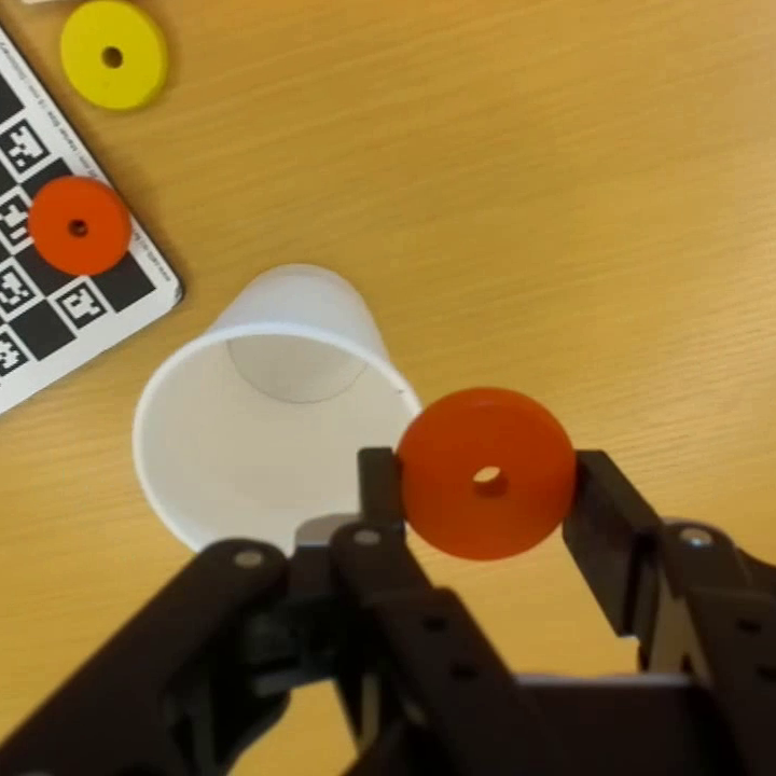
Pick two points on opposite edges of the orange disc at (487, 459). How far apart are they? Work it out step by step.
Real span ≈ 3.6 cm
Endpoints: (480, 388), (497, 560)
Span in pixels = √((497 - 480)² + (560 - 388)²) = 173 px
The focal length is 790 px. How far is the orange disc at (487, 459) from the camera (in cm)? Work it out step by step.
Distance = focal length · real span / span in pixels = 790 · 3.6 / 173 = 16.4 cm
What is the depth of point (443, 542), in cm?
16.6
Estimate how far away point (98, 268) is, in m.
0.303
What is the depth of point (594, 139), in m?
0.299
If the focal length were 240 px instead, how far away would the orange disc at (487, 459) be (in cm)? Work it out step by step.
Distance = focal length · real span / span in pixels = 240 · 3.6 / 173 = 5.0 cm
